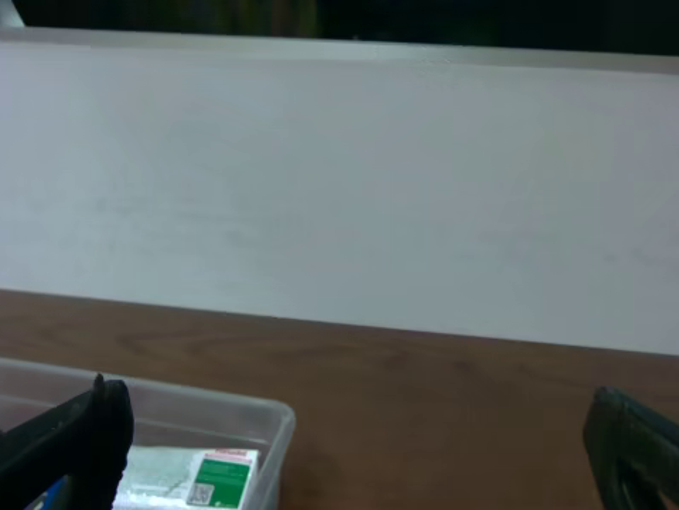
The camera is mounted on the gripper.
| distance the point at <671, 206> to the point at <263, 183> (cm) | 51 |
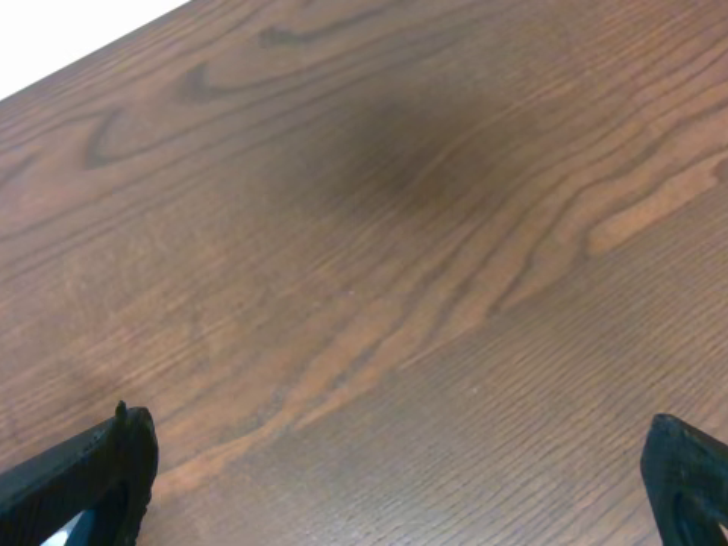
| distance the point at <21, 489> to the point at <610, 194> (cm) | 34 |
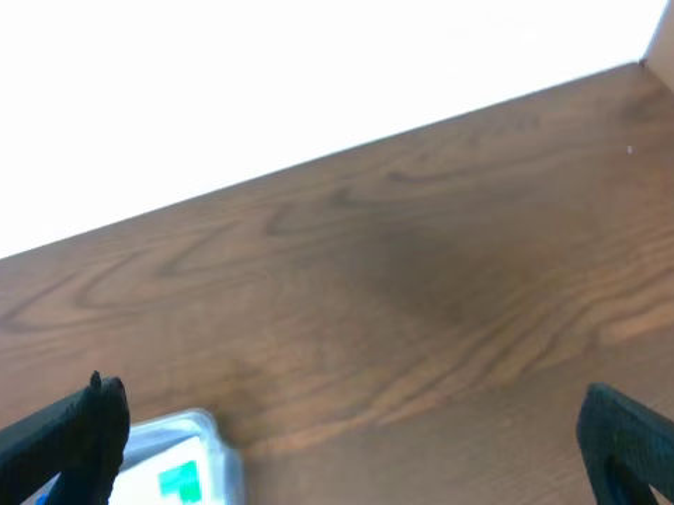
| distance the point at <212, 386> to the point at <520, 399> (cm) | 30 |
